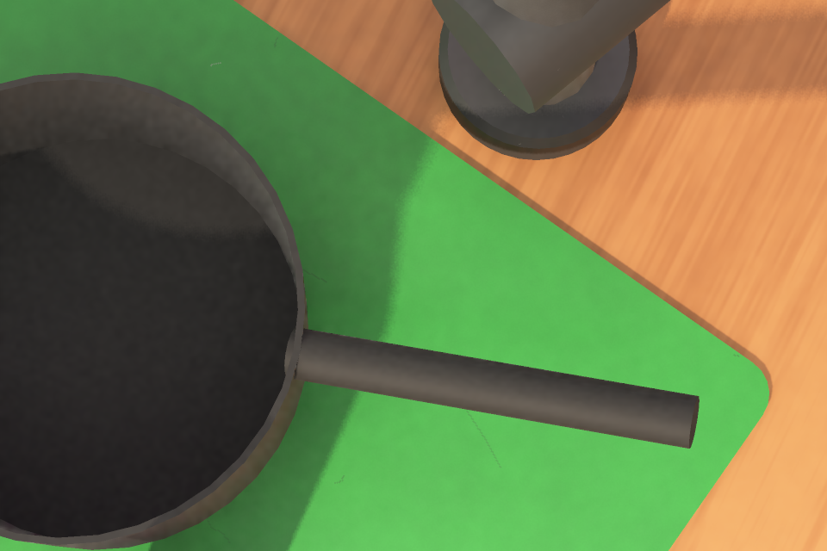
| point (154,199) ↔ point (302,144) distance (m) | 0.07 |
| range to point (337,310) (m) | 1.20 |
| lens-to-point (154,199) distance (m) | 1.20 |
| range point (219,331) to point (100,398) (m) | 0.06 |
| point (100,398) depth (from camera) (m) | 1.19 |
